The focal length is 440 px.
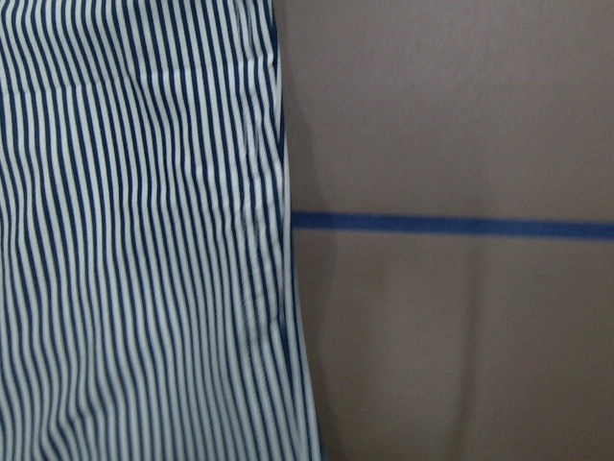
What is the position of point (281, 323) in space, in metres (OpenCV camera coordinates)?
(-0.015, 0.053, 0.248)

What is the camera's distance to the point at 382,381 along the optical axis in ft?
0.801

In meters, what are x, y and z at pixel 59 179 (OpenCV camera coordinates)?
(-0.149, -0.030, 0.265)

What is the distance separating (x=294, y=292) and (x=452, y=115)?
133 millimetres

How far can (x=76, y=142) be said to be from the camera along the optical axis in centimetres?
26.5

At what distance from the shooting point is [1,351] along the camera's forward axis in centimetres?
25.8

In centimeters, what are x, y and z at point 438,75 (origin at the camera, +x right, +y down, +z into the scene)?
(7.4, -8.7, 25.1)

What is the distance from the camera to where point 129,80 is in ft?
0.859

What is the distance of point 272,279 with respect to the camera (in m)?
0.247

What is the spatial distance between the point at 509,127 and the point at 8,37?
29.9 centimetres

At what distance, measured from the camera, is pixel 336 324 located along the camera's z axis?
24.7 cm

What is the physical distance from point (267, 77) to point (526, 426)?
24.0 cm

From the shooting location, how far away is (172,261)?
10.06 inches

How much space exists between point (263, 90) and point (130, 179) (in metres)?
0.093

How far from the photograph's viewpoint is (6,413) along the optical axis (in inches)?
10.07

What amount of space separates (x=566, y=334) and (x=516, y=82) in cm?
14.1

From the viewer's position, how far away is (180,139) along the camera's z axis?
259 millimetres

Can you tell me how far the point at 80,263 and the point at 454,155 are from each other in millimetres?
225
